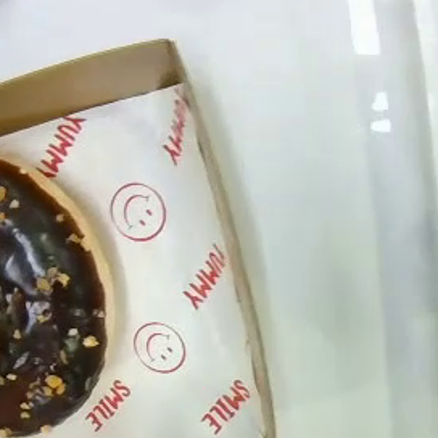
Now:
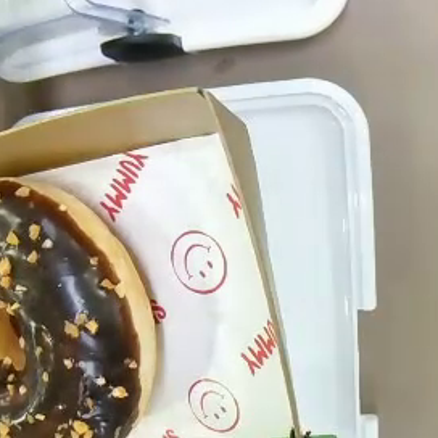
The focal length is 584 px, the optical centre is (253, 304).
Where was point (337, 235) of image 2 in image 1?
[398, 254]
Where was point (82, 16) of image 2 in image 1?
out of view
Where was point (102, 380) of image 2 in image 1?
moved
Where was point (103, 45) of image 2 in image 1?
out of view
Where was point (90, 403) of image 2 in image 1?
moved
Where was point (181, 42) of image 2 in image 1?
out of view
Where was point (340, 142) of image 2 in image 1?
out of view
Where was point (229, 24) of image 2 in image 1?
out of view
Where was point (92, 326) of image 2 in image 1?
moved
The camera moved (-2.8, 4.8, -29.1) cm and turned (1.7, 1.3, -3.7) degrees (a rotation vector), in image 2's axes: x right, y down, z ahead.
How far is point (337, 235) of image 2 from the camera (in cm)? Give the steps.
Same point in image 1: (398, 254)
Lens distortion: small
Corrected for the turn = (398, 254) rotated by (-1.7, -1.3, 3.7) degrees = (386, 281)
Disparity in x = 386 - 337 = 49 px
Pixels from centre = 386 - 253 = 133 px
Depth = (focal length × move right - pixels from centre × move ahead) / disparity = (584 × (-2.8) - 133 × (-29.1)) / 49 = (-1635.2 - (-3870.3)) / 49 = 2235.1 / 49 = 45.6 cm
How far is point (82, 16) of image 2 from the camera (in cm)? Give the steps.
Same point in image 1: out of view, so can't triangulate
Depth ≈ 42.7 cm
